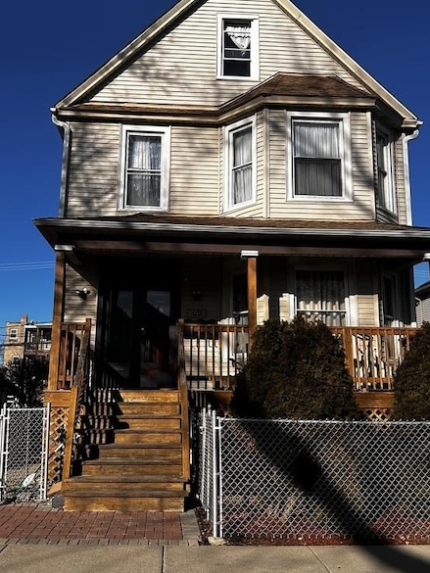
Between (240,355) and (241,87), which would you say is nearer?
(240,355)

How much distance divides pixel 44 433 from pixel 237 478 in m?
2.80

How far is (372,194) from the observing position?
466 inches

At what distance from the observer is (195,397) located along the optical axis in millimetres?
10124

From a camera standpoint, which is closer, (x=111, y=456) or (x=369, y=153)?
(x=111, y=456)

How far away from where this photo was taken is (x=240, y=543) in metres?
6.21

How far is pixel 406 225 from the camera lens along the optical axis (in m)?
12.4

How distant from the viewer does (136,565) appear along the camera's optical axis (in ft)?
17.5

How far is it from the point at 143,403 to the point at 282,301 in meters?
3.43

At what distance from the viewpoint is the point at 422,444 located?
7.22 m

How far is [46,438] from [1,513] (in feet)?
3.84

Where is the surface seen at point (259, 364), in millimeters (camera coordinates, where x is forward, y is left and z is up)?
(7687, -555, -983)

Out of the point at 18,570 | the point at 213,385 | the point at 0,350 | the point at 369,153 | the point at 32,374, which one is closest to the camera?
the point at 18,570

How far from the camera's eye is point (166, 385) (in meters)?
11.4

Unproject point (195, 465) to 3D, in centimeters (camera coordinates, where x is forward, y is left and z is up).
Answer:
(849, 27, -248)

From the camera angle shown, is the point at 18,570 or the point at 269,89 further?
the point at 269,89

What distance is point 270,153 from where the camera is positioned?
11.7 m

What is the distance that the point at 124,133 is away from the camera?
41.1 ft

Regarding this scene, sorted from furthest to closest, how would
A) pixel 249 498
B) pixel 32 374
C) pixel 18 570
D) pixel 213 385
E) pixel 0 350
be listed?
pixel 0 350, pixel 32 374, pixel 213 385, pixel 249 498, pixel 18 570

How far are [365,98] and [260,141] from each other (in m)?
2.26

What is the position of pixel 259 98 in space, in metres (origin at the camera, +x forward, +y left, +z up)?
(11.78, -0.86, 3.69)

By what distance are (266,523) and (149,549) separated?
4.93ft

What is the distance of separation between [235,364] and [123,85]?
6632mm
